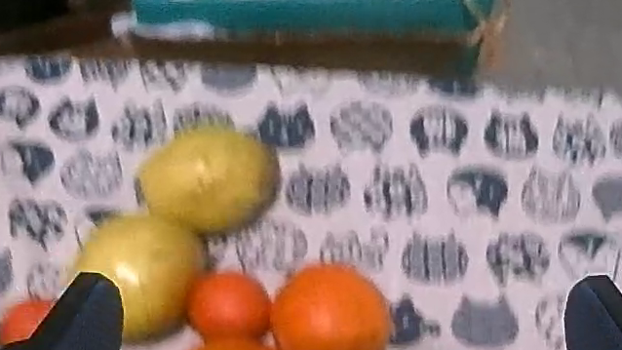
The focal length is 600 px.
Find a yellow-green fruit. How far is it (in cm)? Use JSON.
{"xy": [212, 179], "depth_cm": 32.3}
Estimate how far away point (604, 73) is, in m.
1.05
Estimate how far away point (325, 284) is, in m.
0.29
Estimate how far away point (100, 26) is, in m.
0.85
